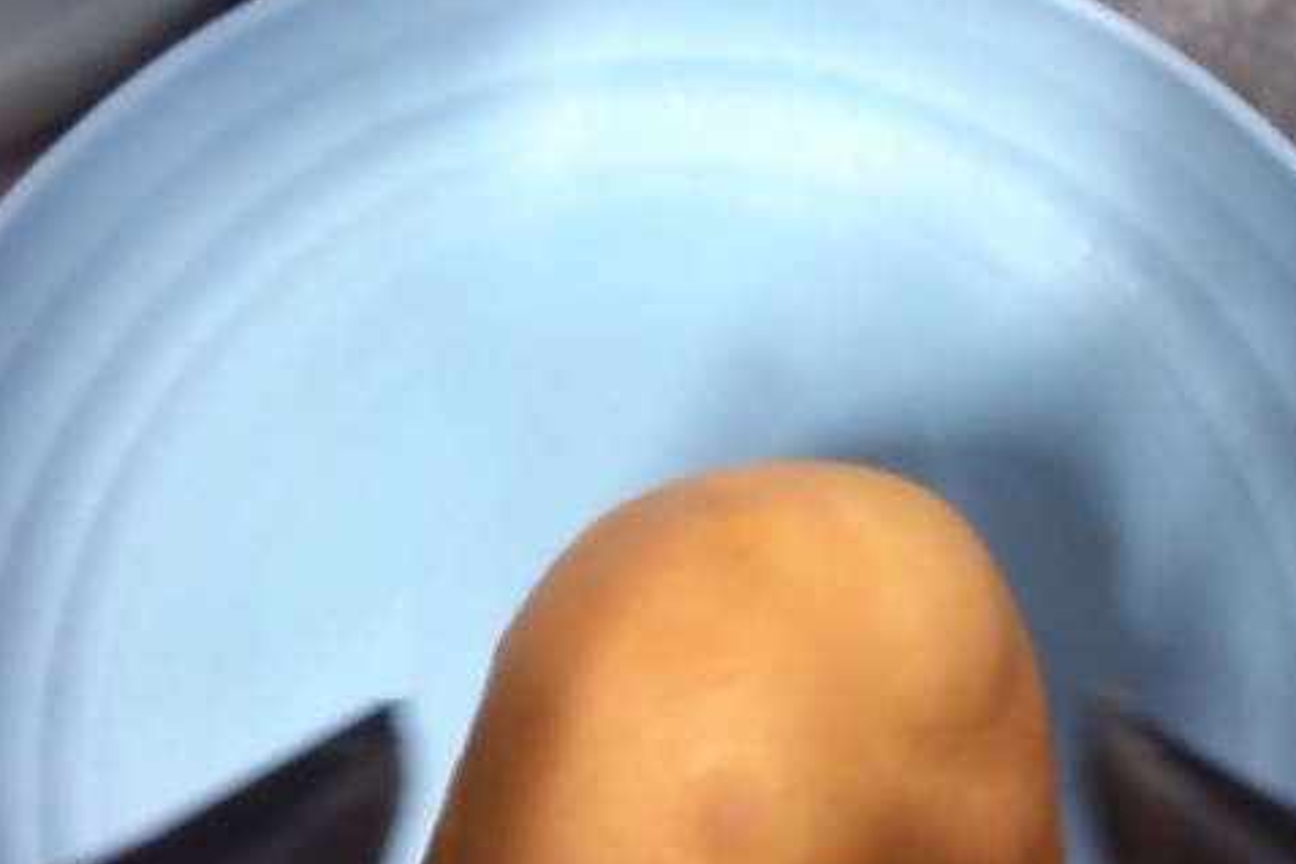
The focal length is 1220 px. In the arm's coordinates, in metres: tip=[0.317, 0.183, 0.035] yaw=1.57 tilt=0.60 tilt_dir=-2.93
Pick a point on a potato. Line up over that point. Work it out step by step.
Potato: pixel (743, 800)
Going straight down, the gripper lands at: (748, 732)
Offset right in the picture ≈ 0.005 m
Offset up in the picture ≈ -0.006 m
Picture right, in the arm's axes = (cos(yaw), sin(yaw)) = (cos(1.57), sin(1.57)) = (0.001, 1.000)
Picture up, in the arm's axes = (-sin(yaw), cos(yaw)) = (-1.000, 0.001)
Move = offset right * picture right + offset up * picture up = 0.005 * (0.001, 1.000) + (-0.006) * (-1.000, 0.001) = (0.006, 0.005) m
Target = tip + move = (0.317, 0.183) + (0.006, 0.005) = (0.323, 0.188) m
Distance to move = sqrt(0.006^2 + 0.005^2) = 0.008 m
Lined up before moving (within 0.02 m)? 0.008 < 0.02, so yes
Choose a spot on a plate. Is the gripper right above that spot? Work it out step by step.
Plate: pixel (406, 256)
Going straight down, the gripper lands at: (748, 732)
Offset right in the picture ≈ -0.050 m
Offset up in the picture ≈ 0.064 m
Picture right, in the arm's axes = (cos(yaw), sin(yaw)) = (cos(1.57), sin(1.57)) = (0.001, 1.000)
Picture up, in the arm's axes = (-sin(yaw), cos(yaw)) = (-1.000, 0.001)
Move = offset right * picture right + offset up * picture up = -0.050 * (0.001, 1.000) + 0.064 * (-1.000, 0.001) = (-0.064, -0.050) m
Target = tip + move = (0.317, 0.183) + (-0.064, -0.050) = (0.253, 0.133) m
Distance to move = sqrt((-0.064)^2 + (-0.050)^2) = 0.081 m
Lined up (within 0.02 m)? 0.081 >= 0.02, so no
